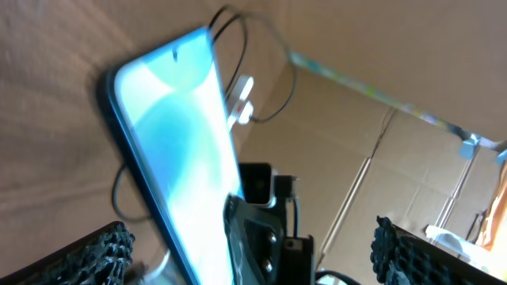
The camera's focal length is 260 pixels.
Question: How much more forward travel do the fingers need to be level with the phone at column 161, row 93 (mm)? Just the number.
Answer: 16

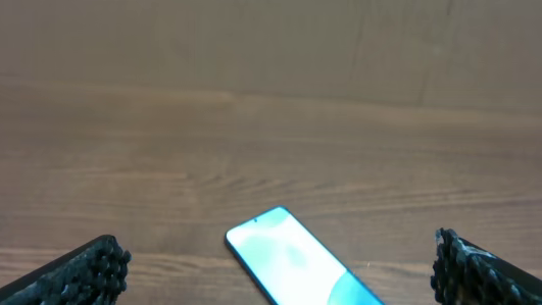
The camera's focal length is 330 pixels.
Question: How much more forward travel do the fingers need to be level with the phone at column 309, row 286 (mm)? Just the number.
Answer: 127

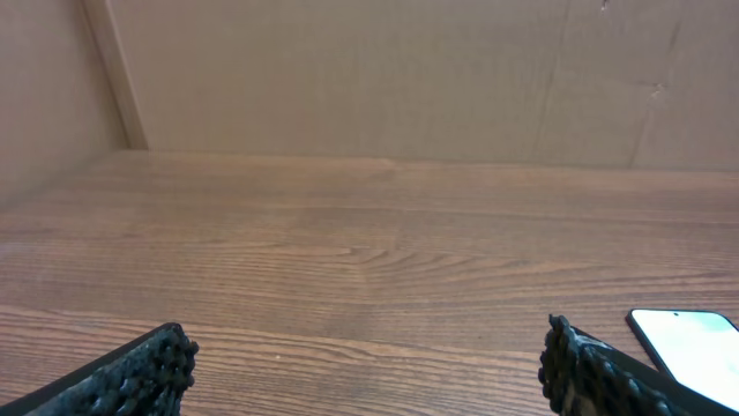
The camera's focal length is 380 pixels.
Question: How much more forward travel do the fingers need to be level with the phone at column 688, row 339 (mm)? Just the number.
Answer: 145

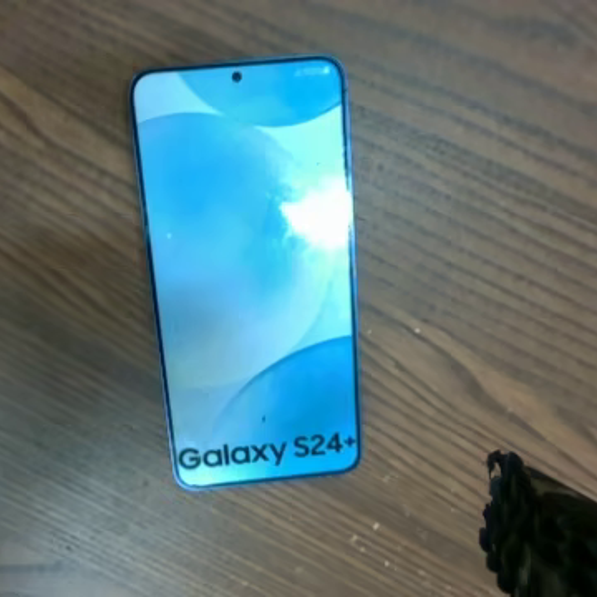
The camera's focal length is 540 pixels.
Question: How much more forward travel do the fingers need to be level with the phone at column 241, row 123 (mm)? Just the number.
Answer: 123

